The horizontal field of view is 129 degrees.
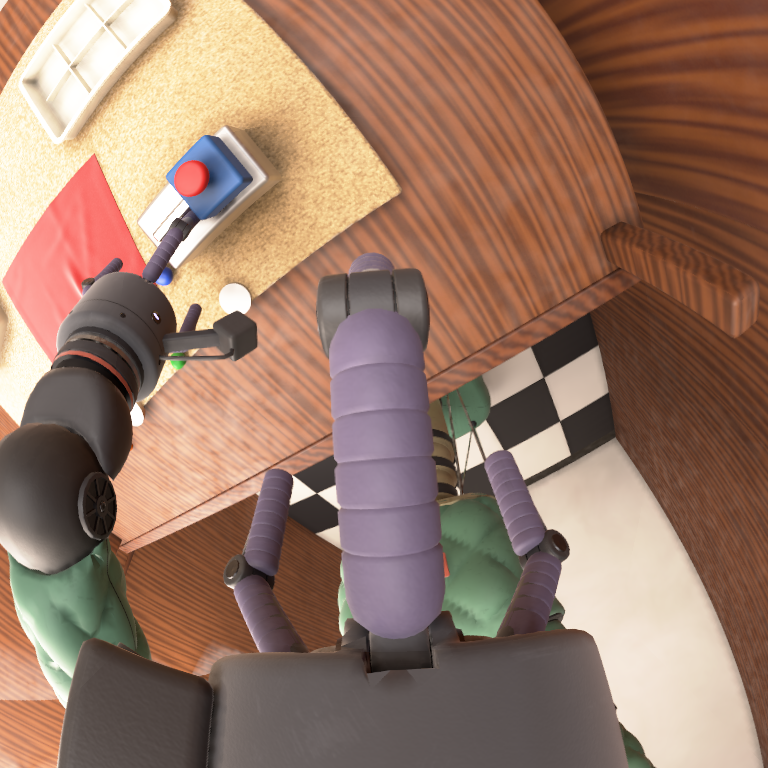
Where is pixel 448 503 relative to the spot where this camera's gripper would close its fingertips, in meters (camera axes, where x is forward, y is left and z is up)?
(0.424, -0.111, -0.192)

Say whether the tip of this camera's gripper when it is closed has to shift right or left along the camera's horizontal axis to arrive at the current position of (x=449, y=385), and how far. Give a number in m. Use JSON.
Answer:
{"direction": "right", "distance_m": 0.085}

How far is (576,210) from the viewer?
31.3cm

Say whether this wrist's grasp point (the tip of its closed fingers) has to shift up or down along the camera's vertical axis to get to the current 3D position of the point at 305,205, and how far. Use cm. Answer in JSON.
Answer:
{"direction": "up", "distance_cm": 18.8}

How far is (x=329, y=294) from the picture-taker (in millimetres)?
47

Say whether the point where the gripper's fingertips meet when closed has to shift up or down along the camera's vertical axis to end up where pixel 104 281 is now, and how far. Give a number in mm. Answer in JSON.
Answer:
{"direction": "up", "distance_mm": 83}

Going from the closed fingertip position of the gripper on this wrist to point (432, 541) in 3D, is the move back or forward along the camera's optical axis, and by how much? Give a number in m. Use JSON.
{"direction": "back", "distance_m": 0.093}

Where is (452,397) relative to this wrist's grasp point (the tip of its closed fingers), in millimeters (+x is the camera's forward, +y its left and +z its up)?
(954, -221, -30)

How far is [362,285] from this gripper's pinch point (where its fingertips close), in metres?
0.089

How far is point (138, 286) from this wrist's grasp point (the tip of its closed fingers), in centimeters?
18.8

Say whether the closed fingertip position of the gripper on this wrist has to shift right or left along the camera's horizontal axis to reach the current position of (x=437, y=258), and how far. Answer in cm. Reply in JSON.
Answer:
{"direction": "right", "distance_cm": 5.7}

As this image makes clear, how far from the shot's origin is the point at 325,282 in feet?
0.158

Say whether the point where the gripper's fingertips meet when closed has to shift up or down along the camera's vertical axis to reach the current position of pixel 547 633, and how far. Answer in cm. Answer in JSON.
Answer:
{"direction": "down", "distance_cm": 2.2}

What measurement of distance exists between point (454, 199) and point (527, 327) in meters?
0.179

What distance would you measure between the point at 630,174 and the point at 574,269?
37.6 centimetres

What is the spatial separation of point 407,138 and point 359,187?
0.234 feet

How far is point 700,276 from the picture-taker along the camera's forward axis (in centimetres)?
19.2

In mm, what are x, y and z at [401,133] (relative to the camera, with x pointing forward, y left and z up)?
(270, -17, 244)

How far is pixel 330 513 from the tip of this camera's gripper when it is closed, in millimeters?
1772

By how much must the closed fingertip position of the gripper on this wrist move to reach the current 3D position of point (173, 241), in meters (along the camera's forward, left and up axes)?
(0.068, 0.153, 0.117)
